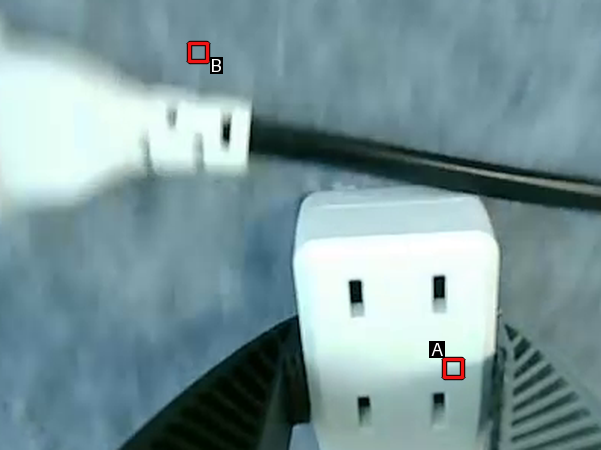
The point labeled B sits 119 mm from the camera.
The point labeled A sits 117 mm from the camera.
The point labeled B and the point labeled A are 70 mm apart.
